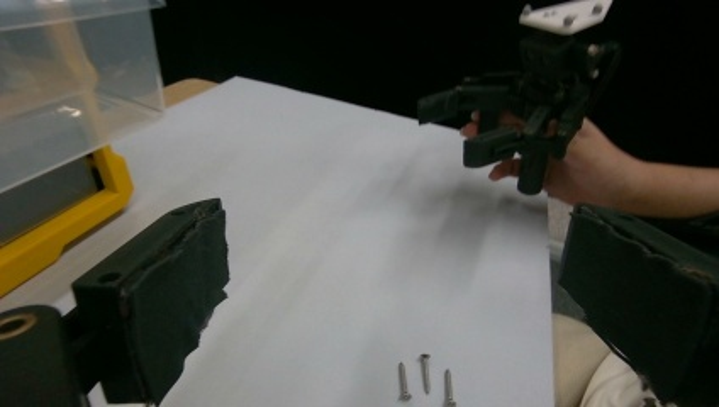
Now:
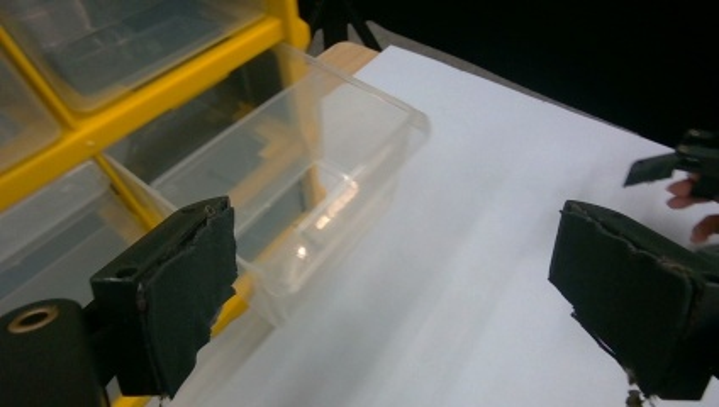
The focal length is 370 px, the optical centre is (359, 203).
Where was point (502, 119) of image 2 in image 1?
[336, 121]
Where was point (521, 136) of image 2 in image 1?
[353, 132]
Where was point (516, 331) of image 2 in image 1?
[343, 278]
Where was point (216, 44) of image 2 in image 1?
out of view
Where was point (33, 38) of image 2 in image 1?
out of view
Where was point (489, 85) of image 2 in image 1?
[325, 100]
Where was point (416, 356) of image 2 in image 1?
[225, 318]
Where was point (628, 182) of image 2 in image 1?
[421, 122]
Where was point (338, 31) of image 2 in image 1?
hidden
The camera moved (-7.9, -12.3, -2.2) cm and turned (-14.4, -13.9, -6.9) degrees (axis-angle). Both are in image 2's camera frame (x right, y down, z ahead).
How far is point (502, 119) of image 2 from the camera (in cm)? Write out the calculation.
Same point in image 1: (336, 121)
Lens distortion: small
With the camera's turn undone = (336, 121) rotated by (14.4, 13.9, 6.9) degrees = (446, 16)
Shift in y = 16 - 119 = -103 px
Pixels from centre = 16 - 203 = -187 px
Depth = (focal length · move down - pixels from centre · move ahead) / shift = (370 · (-12.3) - (-187) · (-2.2)) / (-103) = (-4551 - 411.4) / (-103) = -4962.4 / (-103) = 48.2 cm
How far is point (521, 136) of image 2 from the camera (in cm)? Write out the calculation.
Same point in image 1: (353, 132)
Lens distortion: small
With the camera's turn undone = (353, 132) rotated by (14.4, 13.9, 6.9) degrees = (464, 30)
Shift in y = 30 - 136 = -106 px
Pixels from centre = 30 - 203 = -173 px
Depth = (focal length · move down - pixels from centre · move ahead) / shift = (370 · (-12.3) - (-173) · (-2.2)) / (-106) = (-4551 - 380.6) / (-106) = -4931.6 / (-106) = 46.5 cm
